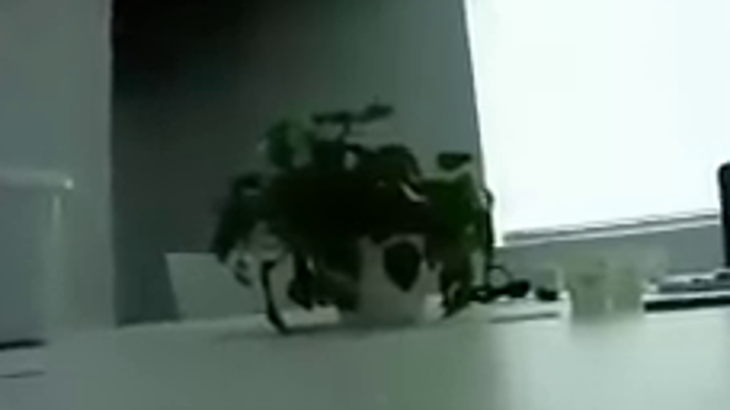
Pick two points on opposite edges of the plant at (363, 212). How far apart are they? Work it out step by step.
Actual size ≈ 39.1 cm
Endpoints: (220, 226), (491, 200)
Size in pixels = √((491 - 220)² + (226 - 200)²) = 272 px
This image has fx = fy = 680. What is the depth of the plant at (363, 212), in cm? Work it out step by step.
Depth = focal length · actual size / size in pixels = 680 · 39.1 / 272 = 97.8 cm
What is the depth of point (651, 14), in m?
2.11
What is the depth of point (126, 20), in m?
4.33
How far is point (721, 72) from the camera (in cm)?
193.5
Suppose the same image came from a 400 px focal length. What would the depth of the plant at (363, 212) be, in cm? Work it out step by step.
Depth = focal length · actual size / size in pixels = 400 · 39.1 / 272 = 57.5 cm
